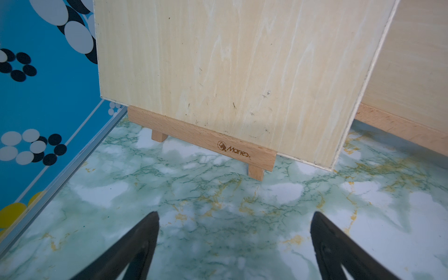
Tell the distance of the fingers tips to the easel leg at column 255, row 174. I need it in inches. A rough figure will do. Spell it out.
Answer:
Four inches
